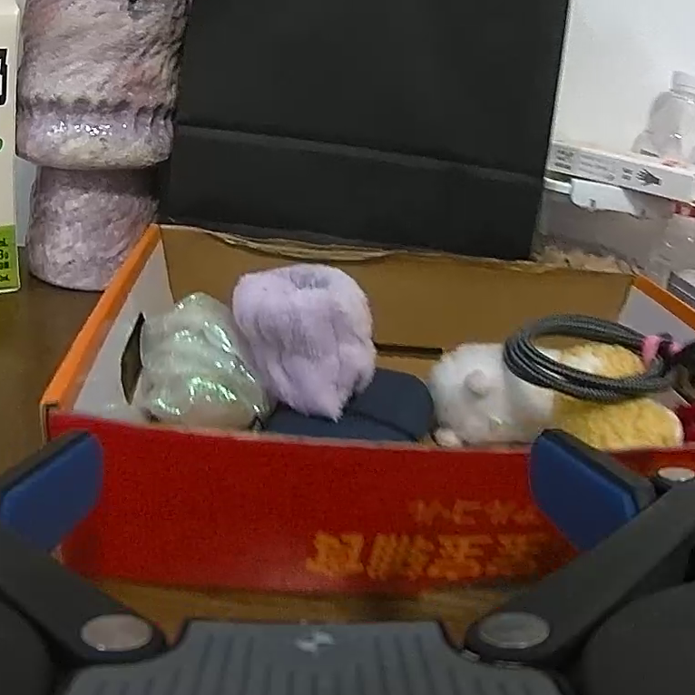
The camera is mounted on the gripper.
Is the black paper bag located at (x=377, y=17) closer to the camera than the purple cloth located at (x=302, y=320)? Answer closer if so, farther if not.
farther
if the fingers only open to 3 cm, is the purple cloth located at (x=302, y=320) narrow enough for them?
no
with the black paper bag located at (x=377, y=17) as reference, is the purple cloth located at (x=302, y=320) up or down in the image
down
